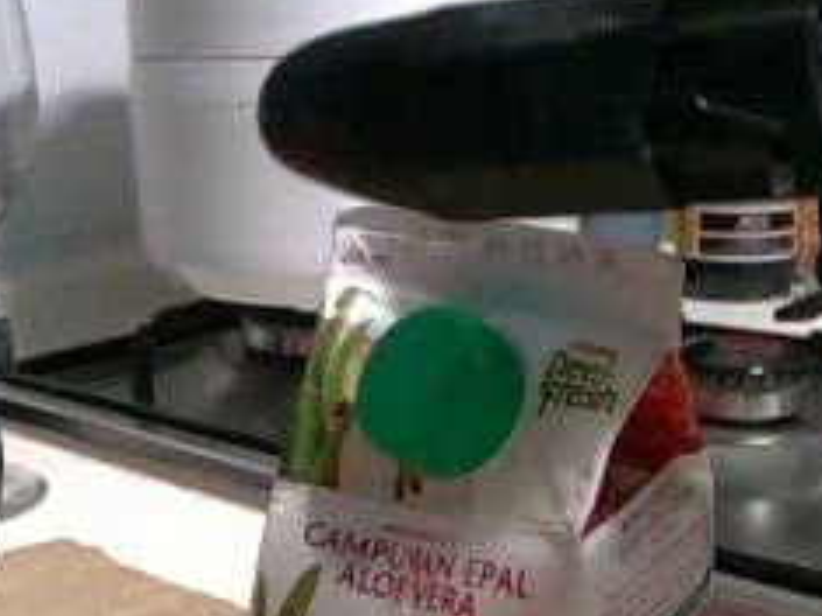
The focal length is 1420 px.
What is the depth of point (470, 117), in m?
0.215
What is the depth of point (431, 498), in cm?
23.0
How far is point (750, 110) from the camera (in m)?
0.188
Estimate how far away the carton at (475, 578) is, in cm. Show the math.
Real size ≈ 7.6 cm
Endpoints: (262, 549), (702, 610)
Size in the image = √((702 − 262)² + (610 − 549)²) = 444 px
Depth = focal length × real size / size in the image = 1420 × 7.6 / 444 = 24.3 cm
